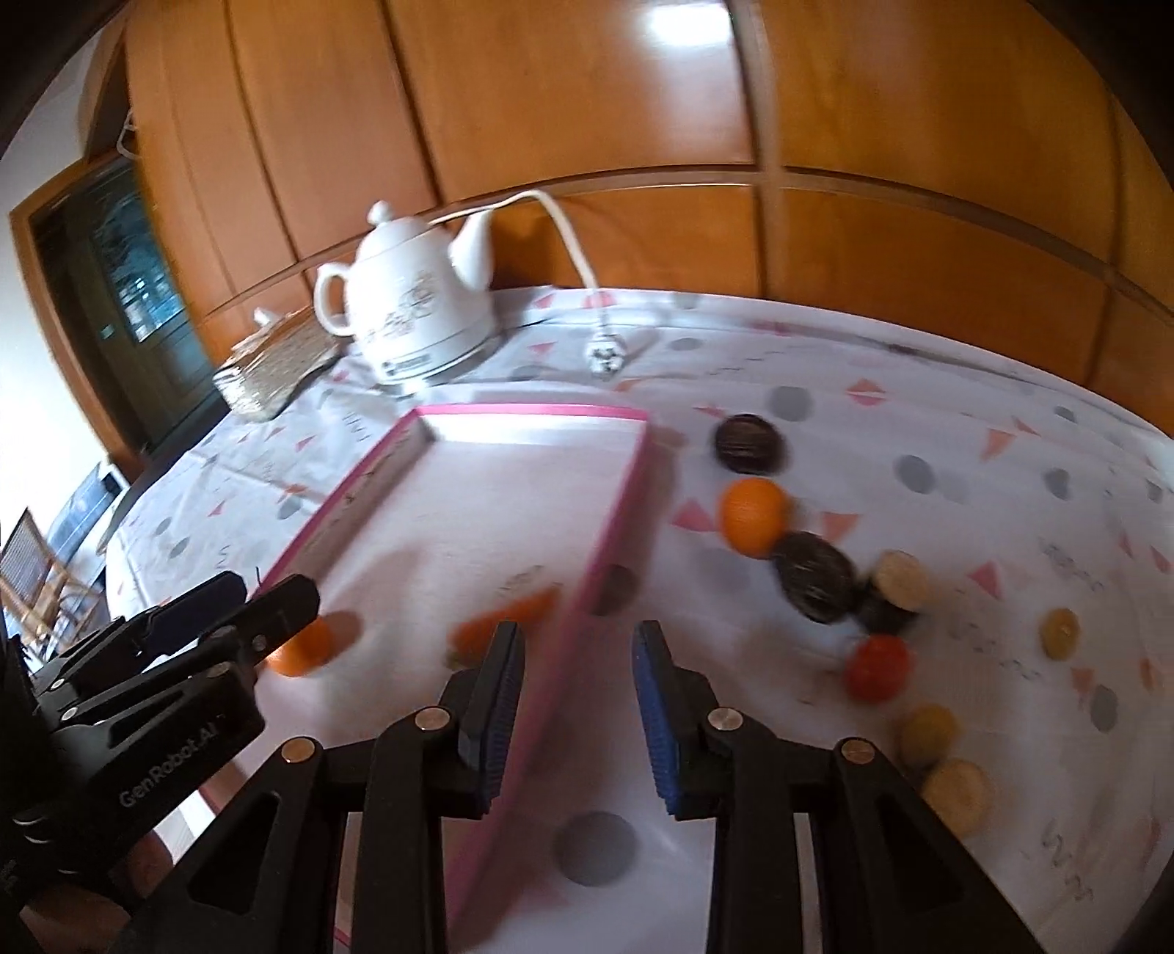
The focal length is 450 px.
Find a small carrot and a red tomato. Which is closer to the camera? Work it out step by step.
Small carrot: pixel (470, 637), depth ≈ 20.2 cm
Red tomato: pixel (878, 667), depth ≈ 14.4 cm
Compare the depths: 14.4 < 20.2
Closer to the camera: red tomato
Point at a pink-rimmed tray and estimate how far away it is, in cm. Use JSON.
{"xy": [475, 508], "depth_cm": 27.3}
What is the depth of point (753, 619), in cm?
19.1
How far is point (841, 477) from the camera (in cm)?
24.4
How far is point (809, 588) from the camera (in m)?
0.168
